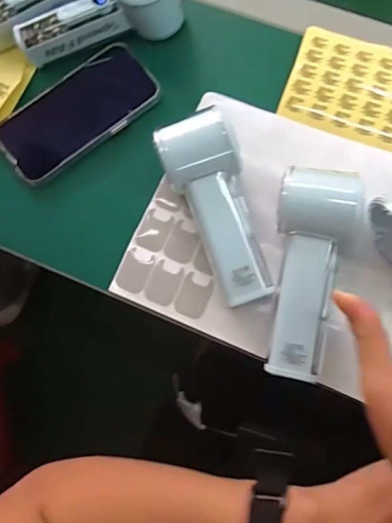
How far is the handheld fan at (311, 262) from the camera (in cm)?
31.7
